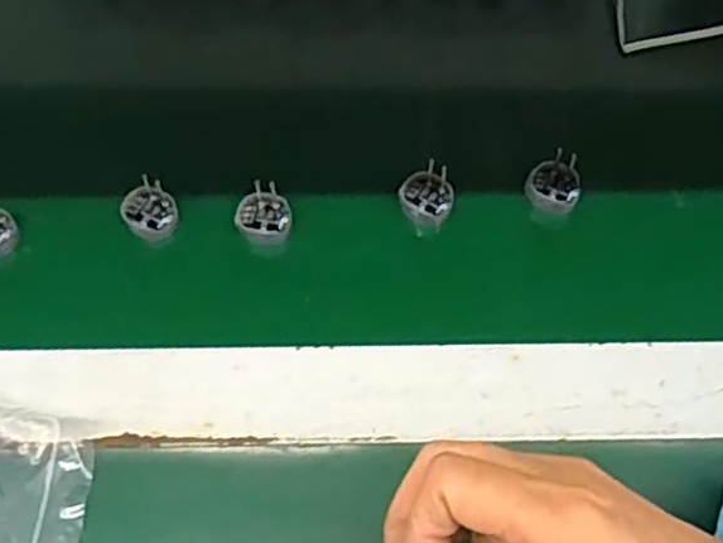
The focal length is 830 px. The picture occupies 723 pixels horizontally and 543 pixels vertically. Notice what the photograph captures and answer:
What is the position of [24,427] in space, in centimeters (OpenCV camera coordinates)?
(-15.1, 7.0, 38.3)

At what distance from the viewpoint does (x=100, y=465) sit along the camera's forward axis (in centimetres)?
38.4

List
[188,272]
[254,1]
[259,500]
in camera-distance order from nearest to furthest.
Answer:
[259,500] < [188,272] < [254,1]

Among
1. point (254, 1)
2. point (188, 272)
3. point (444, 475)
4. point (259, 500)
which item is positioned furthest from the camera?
point (254, 1)

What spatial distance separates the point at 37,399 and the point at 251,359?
0.330 feet

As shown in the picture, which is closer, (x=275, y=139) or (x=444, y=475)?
(x=444, y=475)

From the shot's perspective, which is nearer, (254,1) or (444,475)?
(444,475)

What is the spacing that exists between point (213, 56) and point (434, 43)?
182 millimetres

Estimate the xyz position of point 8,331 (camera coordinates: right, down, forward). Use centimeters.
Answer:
(-19.5, 3.3, 47.0)

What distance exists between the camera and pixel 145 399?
1.314 ft

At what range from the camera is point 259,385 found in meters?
0.401

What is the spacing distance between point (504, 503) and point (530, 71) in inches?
18.95

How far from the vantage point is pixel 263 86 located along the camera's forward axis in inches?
27.43

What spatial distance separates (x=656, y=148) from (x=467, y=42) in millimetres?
277

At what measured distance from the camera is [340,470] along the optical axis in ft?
1.241

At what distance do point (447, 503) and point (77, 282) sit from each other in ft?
0.942

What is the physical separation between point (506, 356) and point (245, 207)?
0.161 m

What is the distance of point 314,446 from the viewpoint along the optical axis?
1.264 feet

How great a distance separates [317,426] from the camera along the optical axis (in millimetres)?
390

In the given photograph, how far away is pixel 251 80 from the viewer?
0.694 m

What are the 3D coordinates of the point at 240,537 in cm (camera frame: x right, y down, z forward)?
(-5.3, 11.6, 36.8)

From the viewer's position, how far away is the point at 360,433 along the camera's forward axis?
1.268ft

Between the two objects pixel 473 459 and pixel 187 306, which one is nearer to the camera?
pixel 473 459
